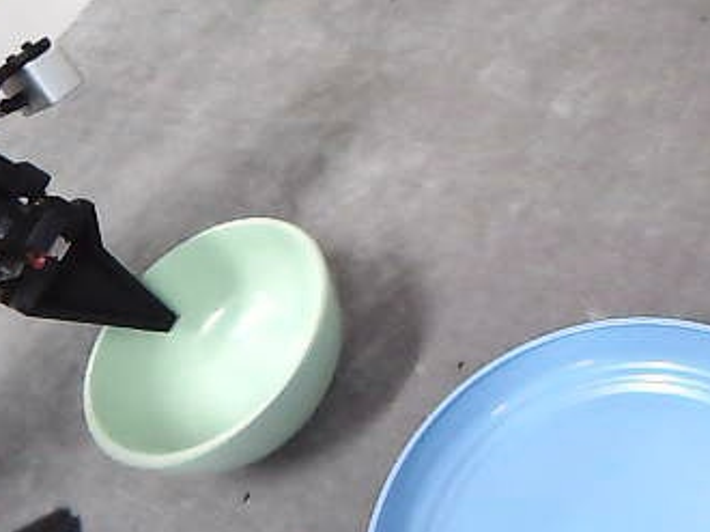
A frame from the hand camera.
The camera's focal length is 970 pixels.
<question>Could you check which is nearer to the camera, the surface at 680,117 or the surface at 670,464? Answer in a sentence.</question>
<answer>The surface at 670,464 is closer.</answer>
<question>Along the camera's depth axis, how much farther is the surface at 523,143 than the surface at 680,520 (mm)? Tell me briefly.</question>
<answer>Estimated 168 millimeters.</answer>
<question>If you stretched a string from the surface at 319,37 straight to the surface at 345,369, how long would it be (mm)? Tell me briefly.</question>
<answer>Around 287 millimeters, point to point.</answer>
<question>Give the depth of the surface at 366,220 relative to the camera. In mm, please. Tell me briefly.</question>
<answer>Approximately 546 millimeters.</answer>
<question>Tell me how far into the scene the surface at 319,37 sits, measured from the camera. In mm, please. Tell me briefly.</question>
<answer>681 millimeters, roughly.</answer>
